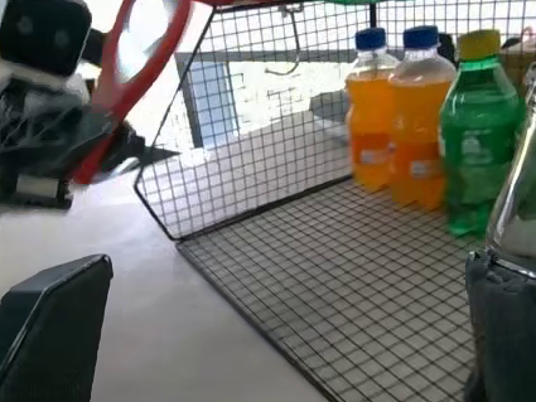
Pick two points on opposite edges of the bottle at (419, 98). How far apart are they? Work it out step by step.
Real size ≈ 15.1 cm
Edge pixels: (410, 202), (426, 27)
Apparent size = √((426 - 410)² + (202 - 27)²) = 176 px
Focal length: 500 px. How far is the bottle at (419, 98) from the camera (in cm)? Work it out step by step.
Depth = focal length × real size / apparent size = 500 × 15.1 / 176 = 42.9 cm
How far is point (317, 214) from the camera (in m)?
0.489
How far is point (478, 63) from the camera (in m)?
0.350
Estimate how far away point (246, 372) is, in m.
0.313
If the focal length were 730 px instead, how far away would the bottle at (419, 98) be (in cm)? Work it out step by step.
Depth = focal length × real size / apparent size = 730 × 15.1 / 176 = 62.6 cm
